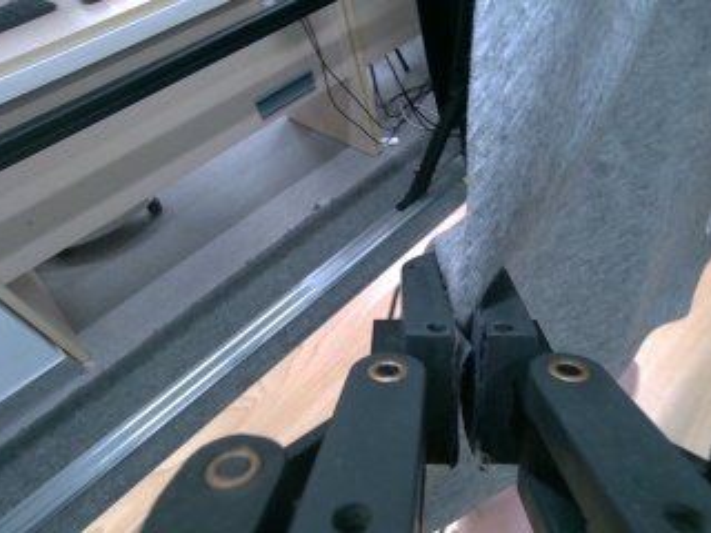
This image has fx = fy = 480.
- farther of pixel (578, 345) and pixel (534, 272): pixel (578, 345)
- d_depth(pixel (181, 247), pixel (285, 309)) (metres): 0.29
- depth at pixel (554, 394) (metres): 0.06
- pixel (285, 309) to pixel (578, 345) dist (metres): 1.24
